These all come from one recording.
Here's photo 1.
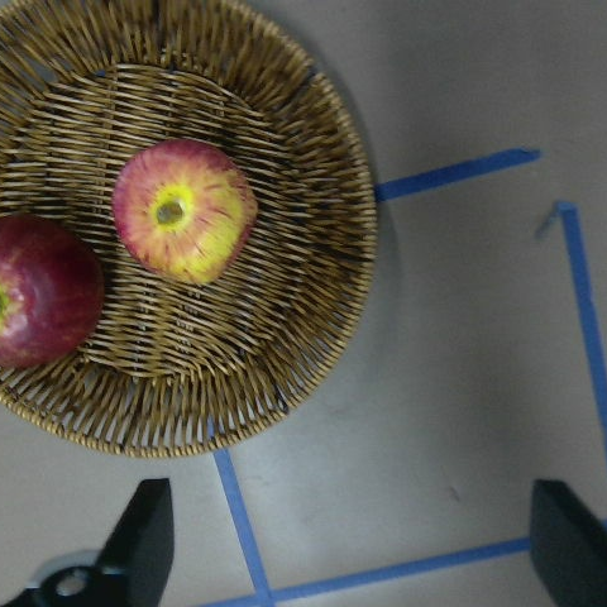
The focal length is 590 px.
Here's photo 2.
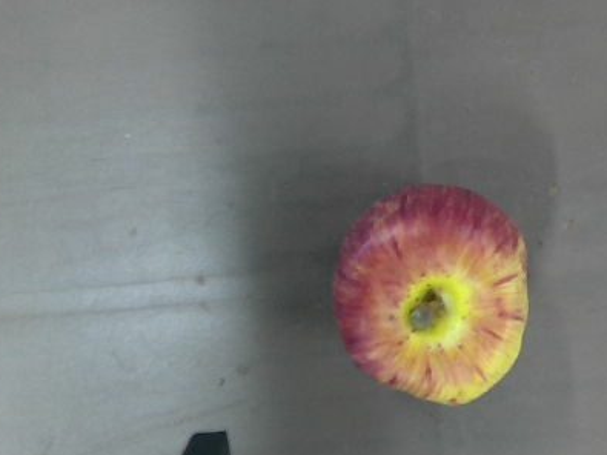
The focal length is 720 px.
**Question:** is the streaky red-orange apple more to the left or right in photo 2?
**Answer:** Right

